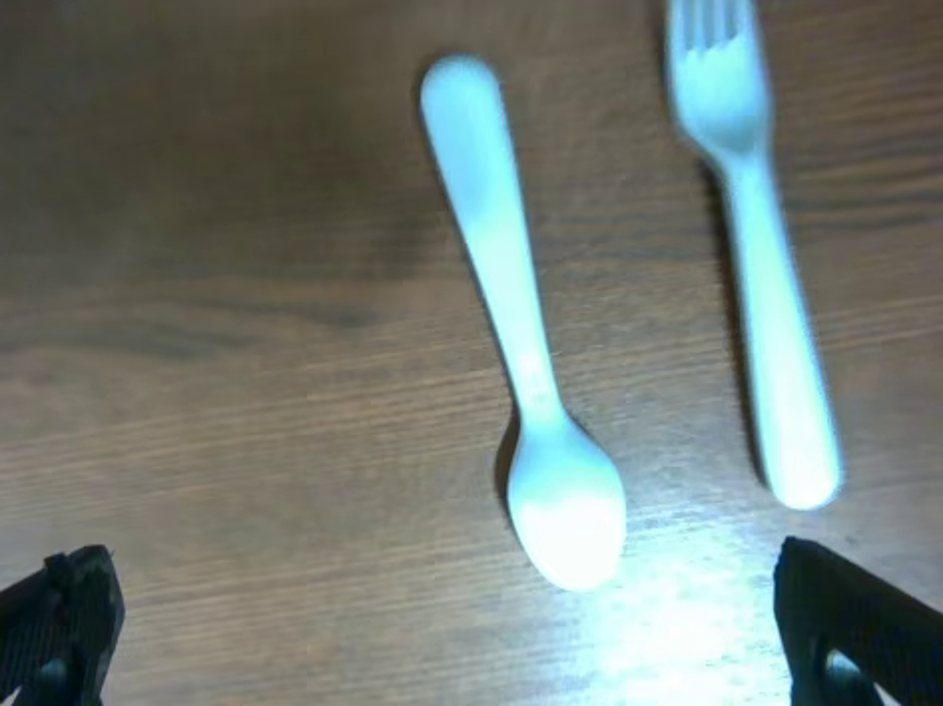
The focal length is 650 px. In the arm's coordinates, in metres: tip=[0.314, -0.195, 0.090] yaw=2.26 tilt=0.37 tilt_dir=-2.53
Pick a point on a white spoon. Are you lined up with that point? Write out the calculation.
White spoon: at (565, 497)
Going straight down, the gripper lands at: (419, 442)
Offset right in the image: about 0.042 m
Offset up in the image: about -0.014 m
Image right, in the arm's axes = (cos(yaw), sin(yaw)) = (cos(2.26), sin(2.26)) = (-0.636, 0.772)
Image up, in the arm's axes = (-sin(yaw), cos(yaw)) = (-0.772, -0.636)
Move = offset right * image right + offset up * image up = 0.042 * (-0.636, 0.772) + (-0.014) * (-0.772, -0.636) = (-0.016, 0.041) m
Goal = tip + move = (0.314, -0.195) + (-0.016, 0.041) = (0.298, -0.154) m
Length of the move = sqrt((-0.016)^2 + 0.041^2) = 0.044 m
Lined up (within 0.02 m)? 0.044 >= 0.02, so no
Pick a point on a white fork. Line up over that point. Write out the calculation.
White fork: at (720, 88)
Going straight down, the gripper lands at: (419, 442)
Offset right in the image: about 0.083 m
Offset up in the image: about 0.103 m
Image right, in the arm's axes = (cos(yaw), sin(yaw)) = (cos(2.26), sin(2.26)) = (-0.636, 0.772)
Image up, in the arm's axes = (-sin(yaw), cos(yaw)) = (-0.772, -0.636)
Move = offset right * image right + offset up * image up = 0.083 * (-0.636, 0.772) + 0.103 * (-0.772, -0.636) = (-0.132, -0.001) m
Goal = tip + move = (0.314, -0.195) + (-0.132, -0.001) = (0.182, -0.196) m
Length of the move = sqrt((-0.132)^2 + (-0.001)^2) = 0.132 m
Lined up to begin with (within 0.02 m)? 0.132 >= 0.02, so no
